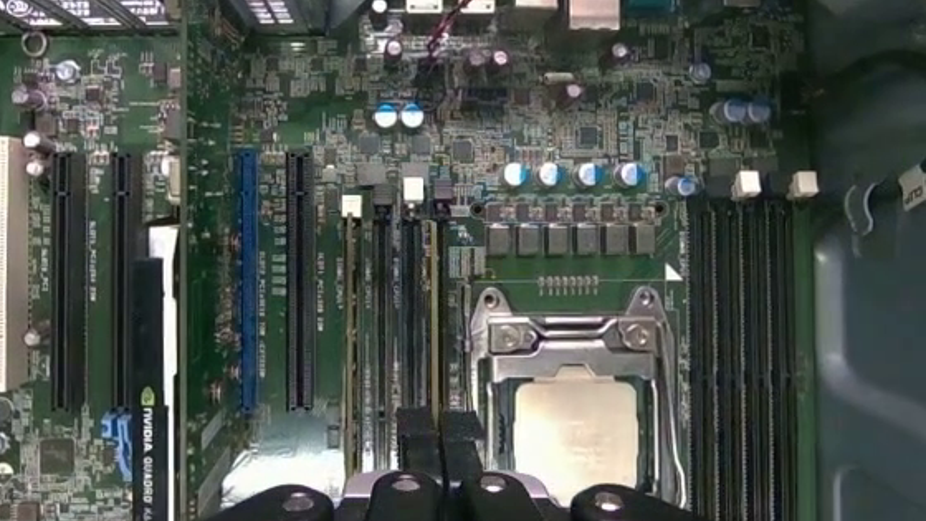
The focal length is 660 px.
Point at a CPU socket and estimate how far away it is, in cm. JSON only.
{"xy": [579, 401], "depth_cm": 22.8}
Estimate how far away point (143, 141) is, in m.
0.235
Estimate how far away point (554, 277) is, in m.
0.236
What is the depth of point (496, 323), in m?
0.232
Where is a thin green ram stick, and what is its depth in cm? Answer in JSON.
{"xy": [437, 310], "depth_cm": 23.1}
